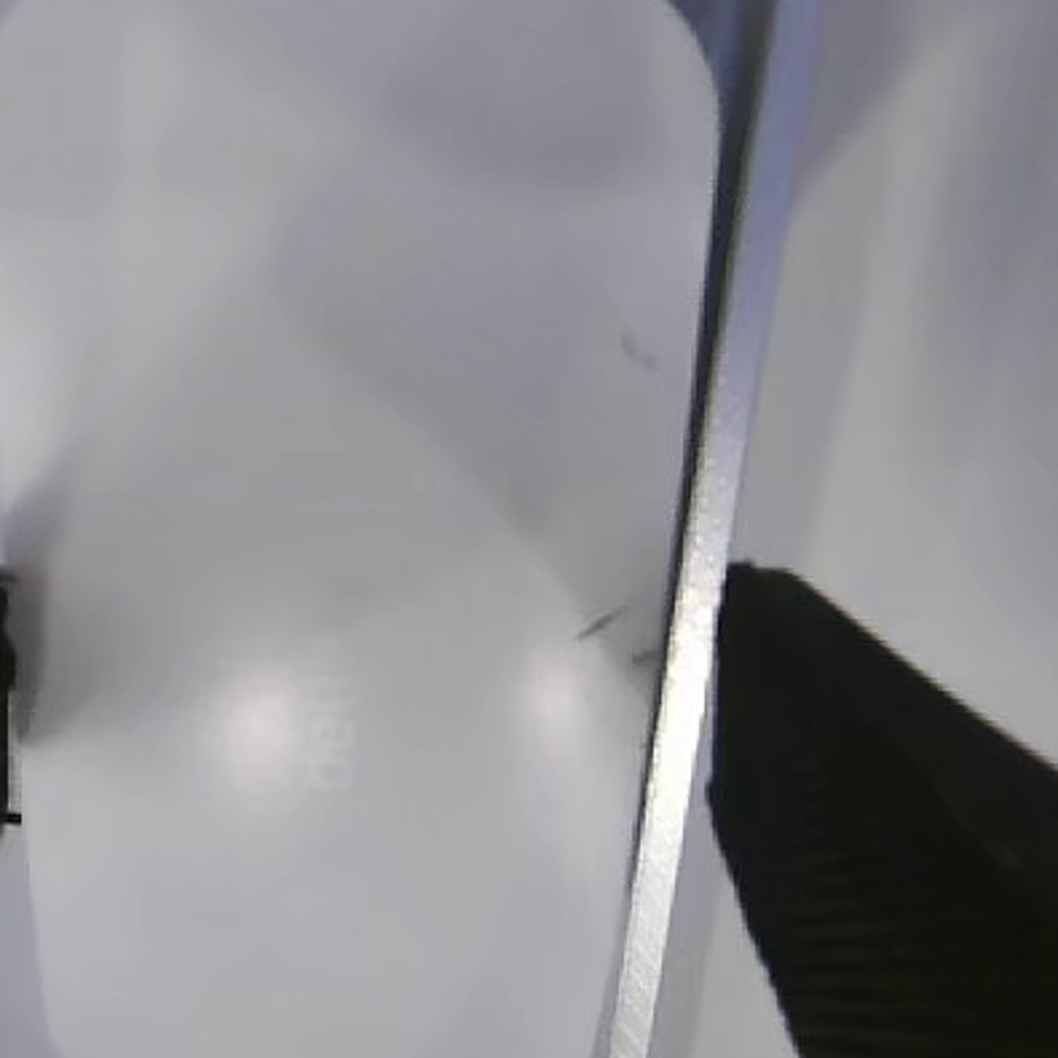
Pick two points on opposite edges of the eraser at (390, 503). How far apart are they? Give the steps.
Physical size ≈ 5.6 cm
Opposite edges: (4, 503), (673, 503)
Size in pixels = 673 - 4 = 669 px
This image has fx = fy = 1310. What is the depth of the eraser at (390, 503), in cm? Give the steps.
Distance = focal length * physical size / size in pixels = 1310 * 5.6 / 669 = 11.0 cm
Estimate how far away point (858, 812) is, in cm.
8.8
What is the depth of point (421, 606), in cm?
11.5
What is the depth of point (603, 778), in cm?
12.2
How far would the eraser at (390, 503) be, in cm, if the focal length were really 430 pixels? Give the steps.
Distance = focal length * physical size / size in pixels = 430 * 5.6 / 669 = 3.6 cm
